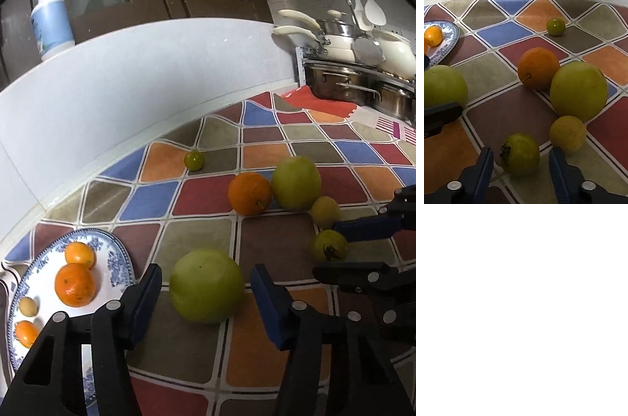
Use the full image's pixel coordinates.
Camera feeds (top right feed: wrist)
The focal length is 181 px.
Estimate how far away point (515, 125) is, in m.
0.15
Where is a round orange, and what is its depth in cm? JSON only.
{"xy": [538, 67], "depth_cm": 15.6}
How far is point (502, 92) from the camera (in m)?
0.18
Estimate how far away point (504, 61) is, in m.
0.21
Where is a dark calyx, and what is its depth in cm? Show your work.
Position in the image: (505, 152)
Edges: (504, 163), (506, 142)
Size in pixels = √((506 − 504)² + (163 − 142)²) = 21 px
Real size ≈ 1.3 cm
Depth = focal length × real size ÷ size in pixels = 181 × 1.3 ÷ 21 = 11.2 cm
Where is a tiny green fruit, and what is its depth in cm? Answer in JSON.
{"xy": [555, 27], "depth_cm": 24.1}
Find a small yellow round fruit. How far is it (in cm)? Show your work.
Position in the image: (567, 134)
Edges: (552, 124), (584, 143)
Size in pixels = √((584 − 552)² + (143 − 124)²) = 37 px
Real size ≈ 2.7 cm
Depth = focal length × real size ÷ size in pixels = 181 × 2.7 ÷ 37 = 13.2 cm
